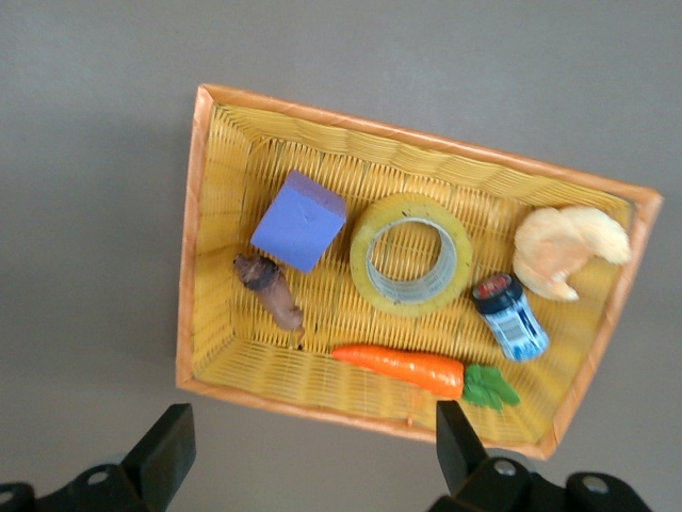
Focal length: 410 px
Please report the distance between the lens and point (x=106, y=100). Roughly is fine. Approx. 39 centimetres
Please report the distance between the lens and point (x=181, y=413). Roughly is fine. Approx. 14 centimetres
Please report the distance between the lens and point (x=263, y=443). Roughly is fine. Approx. 50 centimetres
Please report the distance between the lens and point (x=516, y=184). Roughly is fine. Approx. 37 centimetres
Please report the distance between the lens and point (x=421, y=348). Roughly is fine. Approx. 45 centimetres
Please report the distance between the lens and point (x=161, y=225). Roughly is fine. Approx. 42 centimetres
